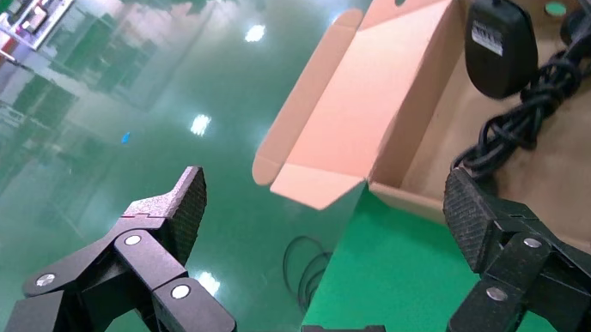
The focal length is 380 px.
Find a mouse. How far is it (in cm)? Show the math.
Location: (501, 35)
Edge pixels: (466, 33), (530, 18)
Span in the image = √((530 - 466)² + (33 - 18)²) = 66 px
True span ≈ 5.0 cm
Distance = focal length × true span / span in the image = 380 × 5.0 / 66 = 28.8 cm
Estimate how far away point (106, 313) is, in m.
0.101
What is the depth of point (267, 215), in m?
1.544
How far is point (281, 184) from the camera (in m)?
0.480
